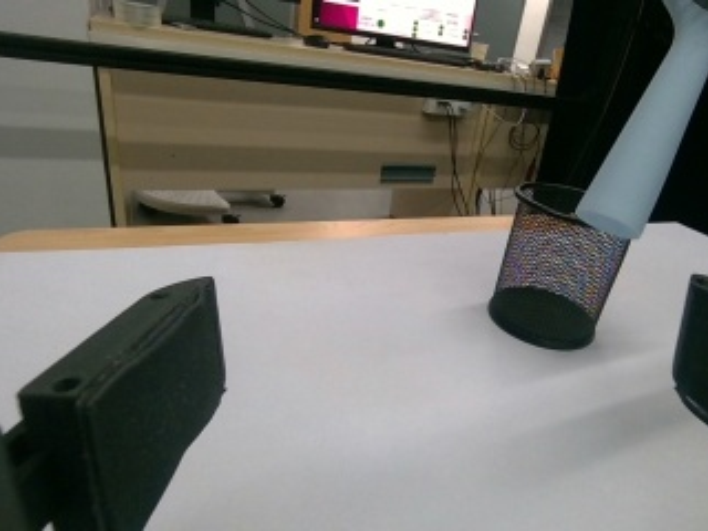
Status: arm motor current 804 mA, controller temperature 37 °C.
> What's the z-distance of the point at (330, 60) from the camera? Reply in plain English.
The range from the camera to the point at (330, 60) is 1376mm.
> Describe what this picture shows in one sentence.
A gripper's dark jaws frame a white tabletop with a black mesh cup and a light blue tapered object above it, while a desk with a monitor stands in the background.
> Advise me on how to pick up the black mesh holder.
Grip it gently by its sides and keep it upright so the thin mesh doesn't bend.
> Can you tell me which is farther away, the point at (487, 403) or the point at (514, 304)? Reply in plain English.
Seen from the camera, of the point at (487, 403) and the point at (514, 304) the further one is the point at (514, 304).
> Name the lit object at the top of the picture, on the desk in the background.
A computer monitor
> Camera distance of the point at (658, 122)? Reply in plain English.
The point at (658, 122) lies at roughly 209mm from the camera.
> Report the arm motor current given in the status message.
804 mA
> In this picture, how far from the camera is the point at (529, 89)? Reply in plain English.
From the viewpoint of this photo, the point at (529, 89) is 1529mm away.
